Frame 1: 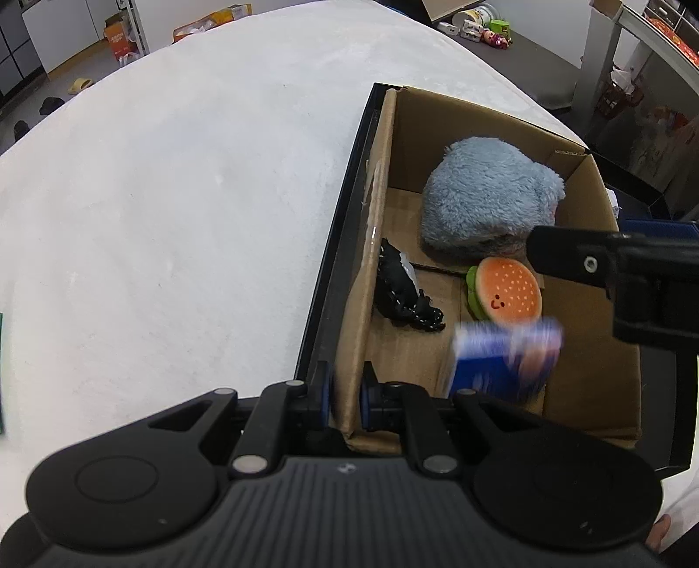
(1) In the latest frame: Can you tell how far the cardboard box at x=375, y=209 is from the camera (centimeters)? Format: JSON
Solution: {"estimate_cm": 12.5}
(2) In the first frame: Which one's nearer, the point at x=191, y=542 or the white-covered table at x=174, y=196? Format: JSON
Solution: {"estimate": "point at x=191, y=542"}
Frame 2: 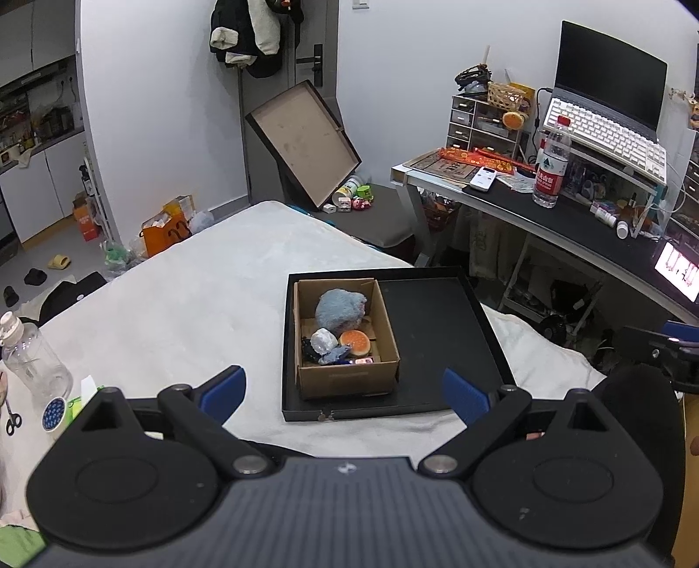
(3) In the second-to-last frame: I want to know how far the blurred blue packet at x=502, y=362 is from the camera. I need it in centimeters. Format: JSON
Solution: {"estimate_cm": 15.1}
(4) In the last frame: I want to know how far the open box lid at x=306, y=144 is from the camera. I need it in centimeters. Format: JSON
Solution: {"estimate_cm": 105.5}
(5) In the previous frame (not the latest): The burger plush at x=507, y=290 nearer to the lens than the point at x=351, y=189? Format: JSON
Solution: {"estimate": true}
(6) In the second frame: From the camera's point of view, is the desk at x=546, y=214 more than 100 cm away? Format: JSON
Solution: {"estimate": false}
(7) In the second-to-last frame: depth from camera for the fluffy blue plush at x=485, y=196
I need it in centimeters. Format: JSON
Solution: {"estimate_cm": 16.6}
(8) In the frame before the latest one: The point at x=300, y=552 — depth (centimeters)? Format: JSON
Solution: {"estimate_cm": 3.8}
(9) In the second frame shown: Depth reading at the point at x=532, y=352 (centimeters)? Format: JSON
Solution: {"estimate_cm": 58.0}
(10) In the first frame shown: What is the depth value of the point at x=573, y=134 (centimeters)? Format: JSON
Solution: {"estimate_cm": 30.8}
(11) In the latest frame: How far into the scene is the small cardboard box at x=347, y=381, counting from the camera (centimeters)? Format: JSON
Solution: {"estimate_cm": 47.5}
